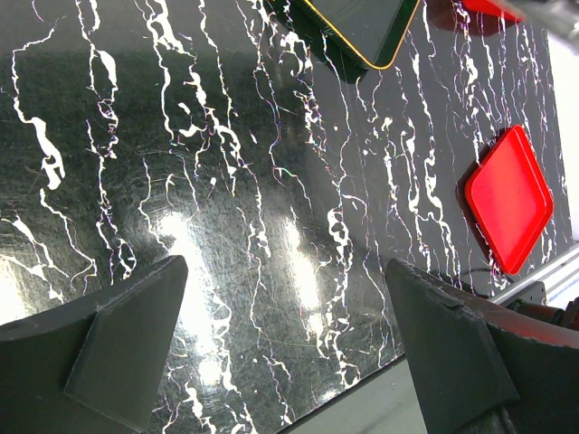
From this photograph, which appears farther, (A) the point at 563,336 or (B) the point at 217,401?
(B) the point at 217,401

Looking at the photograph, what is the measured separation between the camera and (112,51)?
279 mm

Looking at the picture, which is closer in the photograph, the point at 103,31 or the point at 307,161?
the point at 103,31

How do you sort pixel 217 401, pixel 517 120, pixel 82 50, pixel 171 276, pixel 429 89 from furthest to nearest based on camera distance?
pixel 517 120 > pixel 429 89 > pixel 217 401 > pixel 82 50 > pixel 171 276

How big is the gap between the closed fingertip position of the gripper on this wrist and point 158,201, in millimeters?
186

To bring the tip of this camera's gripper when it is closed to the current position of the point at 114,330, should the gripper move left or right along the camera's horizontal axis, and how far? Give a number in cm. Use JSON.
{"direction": "left", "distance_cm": 4.3}

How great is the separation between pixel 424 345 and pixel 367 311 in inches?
12.47

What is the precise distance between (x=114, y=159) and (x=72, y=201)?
44mm

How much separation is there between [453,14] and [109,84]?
0.482 meters

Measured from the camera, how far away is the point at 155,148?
295mm

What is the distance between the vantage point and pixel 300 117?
369 mm

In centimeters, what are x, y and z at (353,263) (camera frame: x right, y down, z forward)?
(7.1, 4.9, 40.4)

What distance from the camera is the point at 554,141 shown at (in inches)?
25.84

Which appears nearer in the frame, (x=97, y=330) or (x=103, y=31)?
(x=97, y=330)

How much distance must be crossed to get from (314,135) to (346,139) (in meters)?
0.045

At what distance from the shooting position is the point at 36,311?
9.93 inches

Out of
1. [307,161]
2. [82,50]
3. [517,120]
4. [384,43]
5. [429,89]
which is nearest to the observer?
[82,50]

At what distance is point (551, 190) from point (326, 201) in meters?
0.522

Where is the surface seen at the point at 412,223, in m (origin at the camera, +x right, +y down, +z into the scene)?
(0.158, 0.004, 0.455)

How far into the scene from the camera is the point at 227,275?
0.327m

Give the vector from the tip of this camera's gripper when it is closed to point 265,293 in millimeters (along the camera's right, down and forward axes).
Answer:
(-23, 52, 197)

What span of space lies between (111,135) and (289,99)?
0.173 meters

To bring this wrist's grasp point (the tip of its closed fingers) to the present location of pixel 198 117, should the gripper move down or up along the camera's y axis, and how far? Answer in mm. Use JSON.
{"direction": "up", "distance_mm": 111}

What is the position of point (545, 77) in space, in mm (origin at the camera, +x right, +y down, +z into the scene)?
(470, -264, 642)

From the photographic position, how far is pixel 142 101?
29.0cm

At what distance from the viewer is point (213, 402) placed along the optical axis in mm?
319

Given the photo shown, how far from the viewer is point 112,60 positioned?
279mm
